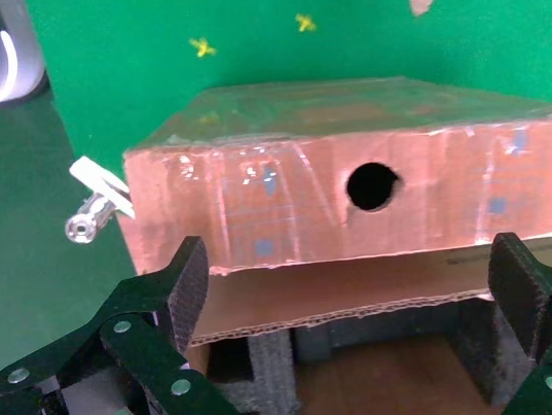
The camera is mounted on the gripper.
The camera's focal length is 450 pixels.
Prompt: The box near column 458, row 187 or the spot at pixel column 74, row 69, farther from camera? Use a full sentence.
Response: Between the box near column 458, row 187 and the spot at pixel column 74, row 69, the more distant from the lens is the spot at pixel column 74, row 69.

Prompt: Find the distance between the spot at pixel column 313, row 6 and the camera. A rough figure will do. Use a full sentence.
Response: Along the camera's viewing axis, the spot at pixel column 313, row 6 is 0.35 m out.

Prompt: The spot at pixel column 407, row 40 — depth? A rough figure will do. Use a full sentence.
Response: The depth of the spot at pixel column 407, row 40 is 0.35 m.

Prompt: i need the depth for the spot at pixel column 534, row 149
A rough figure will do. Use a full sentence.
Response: The scene depth at the spot at pixel column 534, row 149 is 0.17 m.

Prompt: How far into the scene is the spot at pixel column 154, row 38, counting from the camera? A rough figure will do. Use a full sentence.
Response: In this image, the depth of the spot at pixel column 154, row 38 is roughly 0.36 m.

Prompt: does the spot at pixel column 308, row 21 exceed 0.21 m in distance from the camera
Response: yes

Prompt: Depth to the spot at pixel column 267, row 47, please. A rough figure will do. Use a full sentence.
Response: Relative to the camera, the spot at pixel column 267, row 47 sits at a depth of 0.36 m.

